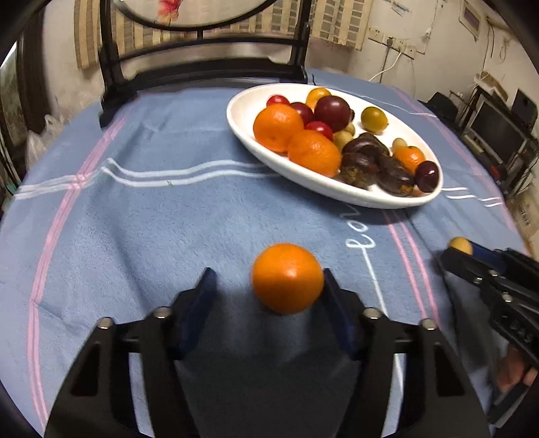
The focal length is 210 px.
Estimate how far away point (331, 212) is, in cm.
15.9
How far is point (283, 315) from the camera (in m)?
0.111
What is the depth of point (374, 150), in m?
0.162
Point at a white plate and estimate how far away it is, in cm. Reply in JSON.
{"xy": [244, 107], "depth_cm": 21.3}
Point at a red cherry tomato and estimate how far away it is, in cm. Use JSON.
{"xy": [319, 126], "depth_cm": 17.3}
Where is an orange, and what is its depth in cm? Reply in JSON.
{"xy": [287, 277], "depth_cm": 9.4}
